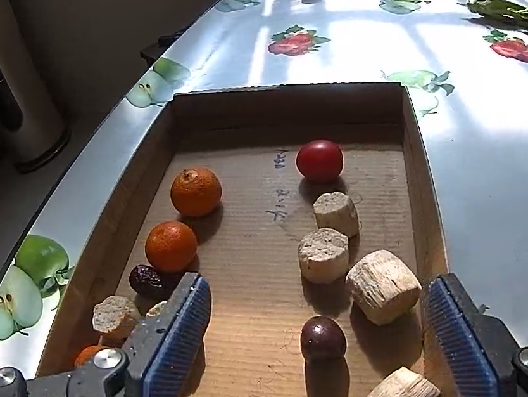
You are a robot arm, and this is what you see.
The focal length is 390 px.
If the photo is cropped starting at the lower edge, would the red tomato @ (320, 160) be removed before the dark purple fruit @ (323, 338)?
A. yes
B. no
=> B.
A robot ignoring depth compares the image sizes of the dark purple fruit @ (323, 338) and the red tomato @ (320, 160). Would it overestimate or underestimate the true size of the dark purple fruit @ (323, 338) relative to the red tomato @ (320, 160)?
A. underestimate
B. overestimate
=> B.
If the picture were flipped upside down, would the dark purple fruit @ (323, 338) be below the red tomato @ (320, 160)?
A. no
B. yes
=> A.
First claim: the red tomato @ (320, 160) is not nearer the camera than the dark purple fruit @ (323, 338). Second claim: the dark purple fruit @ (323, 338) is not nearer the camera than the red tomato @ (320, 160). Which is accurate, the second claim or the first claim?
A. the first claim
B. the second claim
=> A.
